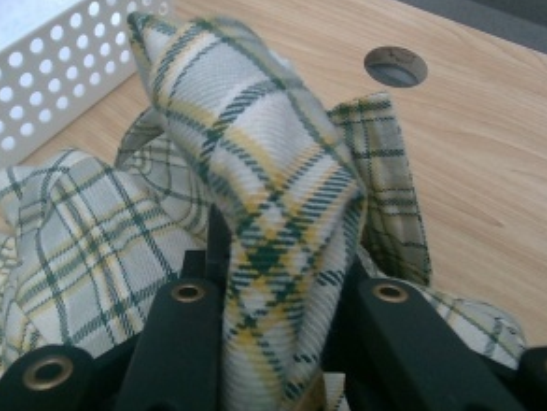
How far into the scene is pixel (544, 372), counting from the camera, in centimetres?
=> ~6.1 cm
how far between pixel (508, 122) and pixel (544, 372)
Answer in centimetres.
=> ~29.4 cm
For pixel (506, 234) and pixel (508, 122), which is farther from the camera?
=> pixel (508, 122)
Along the viewing direction, how far away is pixel (51, 389), in centimetres?
=> ~5.3 cm
